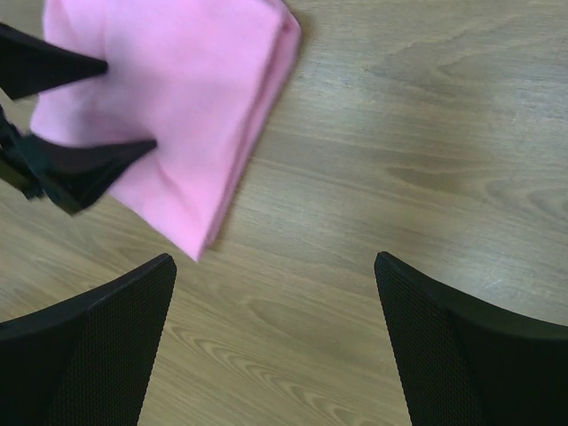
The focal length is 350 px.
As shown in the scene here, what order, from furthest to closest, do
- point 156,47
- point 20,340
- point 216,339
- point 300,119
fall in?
point 216,339 → point 156,47 → point 300,119 → point 20,340

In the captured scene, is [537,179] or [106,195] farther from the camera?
[106,195]

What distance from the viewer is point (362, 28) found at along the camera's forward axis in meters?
0.211

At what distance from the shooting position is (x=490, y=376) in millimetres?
66

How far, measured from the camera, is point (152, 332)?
12.5cm

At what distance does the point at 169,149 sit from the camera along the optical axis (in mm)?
288

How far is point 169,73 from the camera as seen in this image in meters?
0.267

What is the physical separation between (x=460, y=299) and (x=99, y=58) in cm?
32.3

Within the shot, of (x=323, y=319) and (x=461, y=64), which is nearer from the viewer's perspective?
(x=461, y=64)

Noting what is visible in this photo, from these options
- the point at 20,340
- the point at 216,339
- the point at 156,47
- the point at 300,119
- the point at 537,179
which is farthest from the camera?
the point at 216,339

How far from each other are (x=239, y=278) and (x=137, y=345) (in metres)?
0.190

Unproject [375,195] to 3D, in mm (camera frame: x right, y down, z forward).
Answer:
(60, -13, 233)

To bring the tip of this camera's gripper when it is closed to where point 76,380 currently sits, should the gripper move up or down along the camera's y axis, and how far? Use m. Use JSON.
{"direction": "down", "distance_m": 0.019}

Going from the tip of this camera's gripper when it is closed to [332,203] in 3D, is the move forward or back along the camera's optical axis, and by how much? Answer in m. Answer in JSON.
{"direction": "forward", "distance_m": 0.099}

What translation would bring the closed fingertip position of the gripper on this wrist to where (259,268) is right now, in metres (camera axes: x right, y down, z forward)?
(-0.016, 0.024, 0.141)

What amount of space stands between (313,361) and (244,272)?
94mm

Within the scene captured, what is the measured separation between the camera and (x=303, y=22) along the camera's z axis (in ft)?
0.737

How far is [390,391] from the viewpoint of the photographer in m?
0.268

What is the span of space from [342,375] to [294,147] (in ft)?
0.608

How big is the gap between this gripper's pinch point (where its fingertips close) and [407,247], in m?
0.121

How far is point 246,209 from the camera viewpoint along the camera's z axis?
28.1cm

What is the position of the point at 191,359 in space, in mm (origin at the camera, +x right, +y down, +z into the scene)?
(-97, 148, 359)

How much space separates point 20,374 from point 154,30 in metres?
0.266

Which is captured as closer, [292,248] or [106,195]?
[292,248]

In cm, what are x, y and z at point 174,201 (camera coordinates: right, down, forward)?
(-9.6, -1.2, 30.1)

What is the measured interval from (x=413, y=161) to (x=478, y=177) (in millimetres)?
38

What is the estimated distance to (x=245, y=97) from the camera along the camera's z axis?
246 mm
